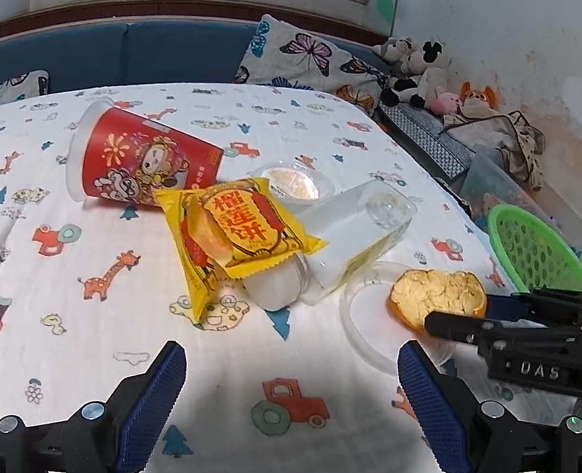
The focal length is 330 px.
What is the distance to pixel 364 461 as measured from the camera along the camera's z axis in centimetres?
15.0

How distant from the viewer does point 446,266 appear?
0.974 feet

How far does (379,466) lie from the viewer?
14.8 cm

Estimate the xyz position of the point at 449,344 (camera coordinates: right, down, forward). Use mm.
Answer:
(125, 83, 225)

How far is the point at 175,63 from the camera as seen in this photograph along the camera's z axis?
3.498 feet

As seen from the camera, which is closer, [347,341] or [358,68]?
[347,341]

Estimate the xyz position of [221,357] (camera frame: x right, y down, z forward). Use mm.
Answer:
(-41, 72, 182)

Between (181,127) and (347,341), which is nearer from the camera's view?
(347,341)

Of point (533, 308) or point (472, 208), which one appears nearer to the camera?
point (533, 308)

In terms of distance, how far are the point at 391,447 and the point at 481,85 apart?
4.589 feet

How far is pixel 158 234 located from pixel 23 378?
15.1 cm

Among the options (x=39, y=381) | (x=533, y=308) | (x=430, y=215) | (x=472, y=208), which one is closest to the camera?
(x=39, y=381)

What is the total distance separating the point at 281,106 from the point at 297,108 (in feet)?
0.092

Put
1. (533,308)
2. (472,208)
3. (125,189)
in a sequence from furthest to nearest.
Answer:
(472,208)
(125,189)
(533,308)

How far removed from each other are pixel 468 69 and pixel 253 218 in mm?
1412

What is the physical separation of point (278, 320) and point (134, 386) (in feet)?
0.454

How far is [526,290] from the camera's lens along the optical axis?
294 mm

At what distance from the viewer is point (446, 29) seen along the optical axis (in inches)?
46.12

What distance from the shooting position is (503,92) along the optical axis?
991 mm

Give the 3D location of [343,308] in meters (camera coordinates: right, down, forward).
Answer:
(0.038, 0.052, 0.232)

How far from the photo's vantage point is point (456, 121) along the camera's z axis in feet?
3.509

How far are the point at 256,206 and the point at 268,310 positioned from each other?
6.8cm

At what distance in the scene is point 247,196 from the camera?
0.678 feet
